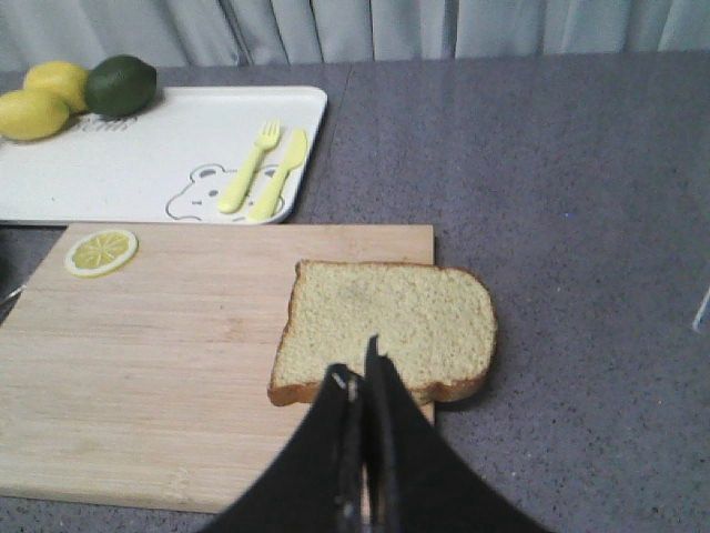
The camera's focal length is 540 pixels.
> Depth ordering question: the point at column 418, row 170 in front of the point at column 368, row 112 relative to the camera? True or false?
True
> Depth ordering question: the point at column 293, row 127 in front of the point at column 57, row 275 relative to the camera? True or false?
False
> Depth ordering question: the point at column 242, row 370 in front of the point at column 492, row 73 relative to the camera? True or false?
True
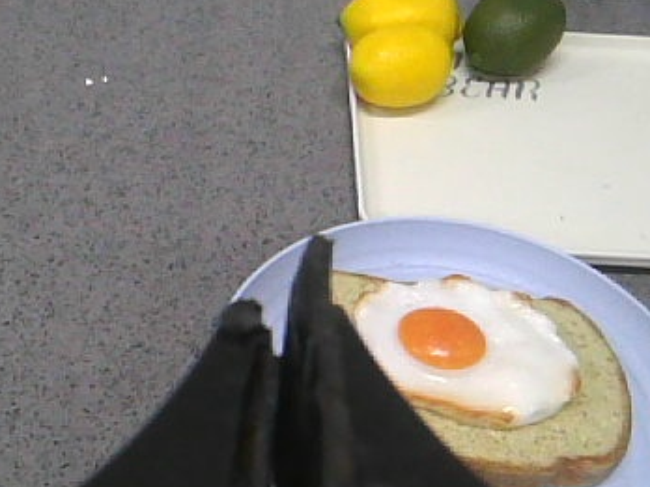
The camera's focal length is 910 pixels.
> Depth ordering question: the point at column 363, row 180 in front of the point at column 131, row 450 relative to the camera? True or false?
False
> Depth ordering question: the point at column 25, row 463 in front of the point at column 180, row 43 relative to the camera? True or false?
True
> Depth ordering question: the point at column 576, row 111 in front of the point at column 325, row 446 relative to the camera? True or false?
False
